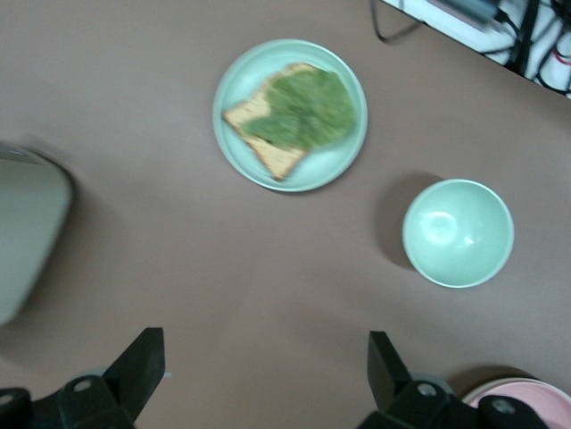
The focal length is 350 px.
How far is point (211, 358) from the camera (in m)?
0.492
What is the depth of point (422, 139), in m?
0.475
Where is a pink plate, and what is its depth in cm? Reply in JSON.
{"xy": [531, 393], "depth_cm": 46.3}
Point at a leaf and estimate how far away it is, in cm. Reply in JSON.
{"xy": [290, 115], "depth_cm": 44.1}
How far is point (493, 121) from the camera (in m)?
0.472
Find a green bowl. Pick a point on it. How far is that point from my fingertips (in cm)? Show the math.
Where the fingertips would meet: pixel (266, 349), depth ≈ 16.4 cm
Green bowl: pixel (457, 232), depth ≈ 46.6 cm
Forward = object depth - fingertip depth = 46.6 - 16.4 = 30.2 cm
Right of the fingertips ≈ 23.9 cm
Down from the fingertips ≈ -4.3 cm
Total distance = √(forward² + right² + down²) = √(30.2² + 23.9² + (-4.3)²) = 38.8 cm
